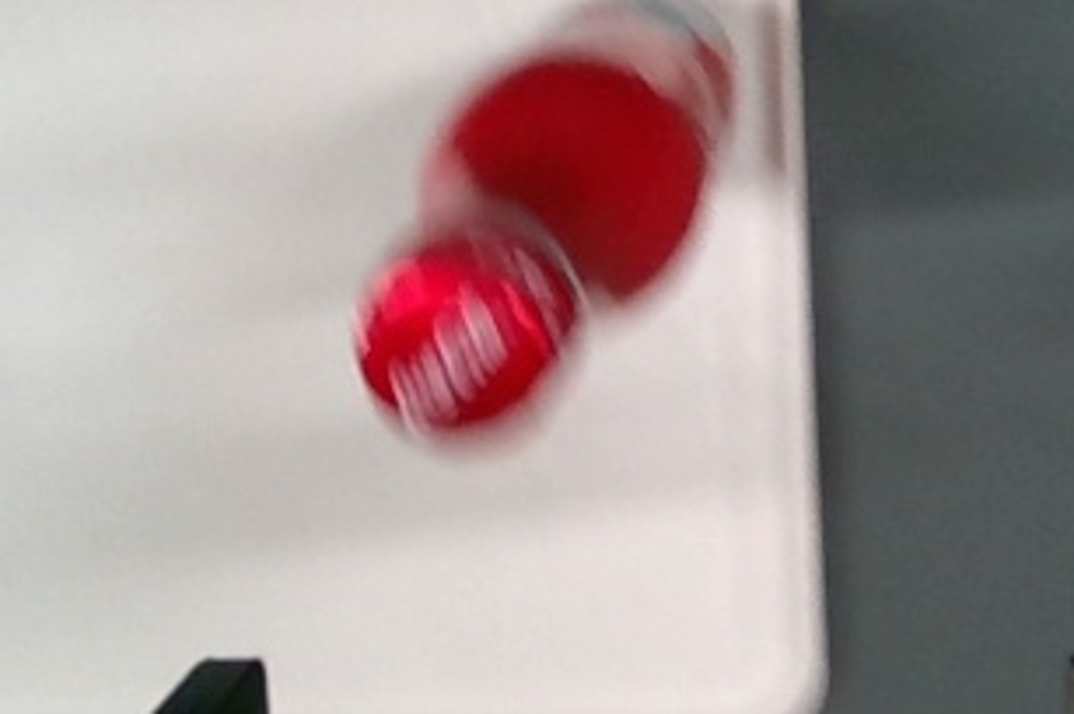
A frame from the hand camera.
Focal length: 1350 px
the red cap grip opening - 3.2cm
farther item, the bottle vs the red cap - the bottle
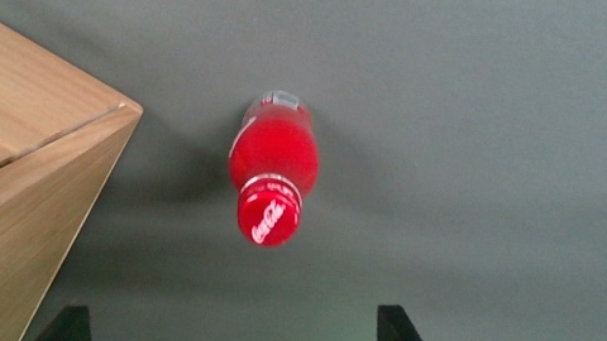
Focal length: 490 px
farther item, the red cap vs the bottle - the bottle
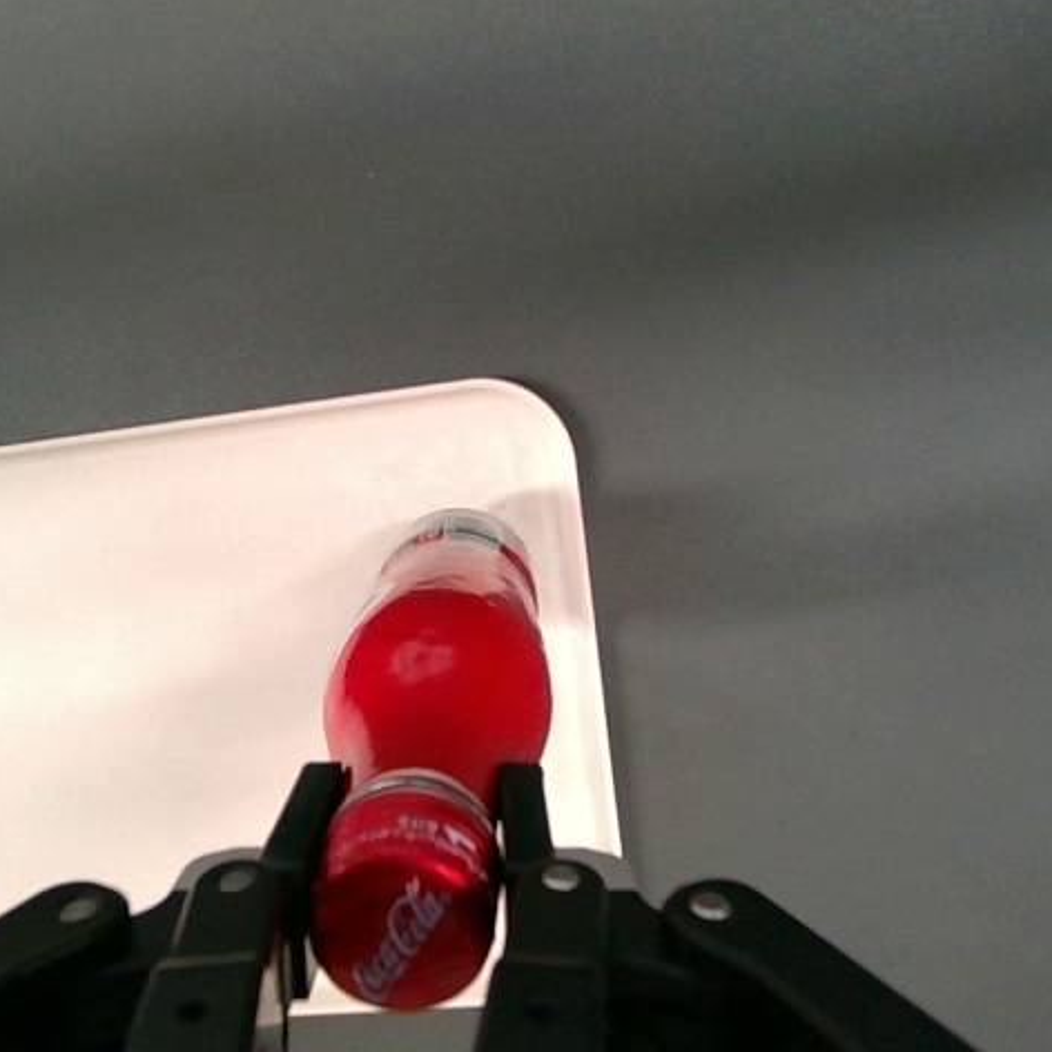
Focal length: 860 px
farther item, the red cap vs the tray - the tray
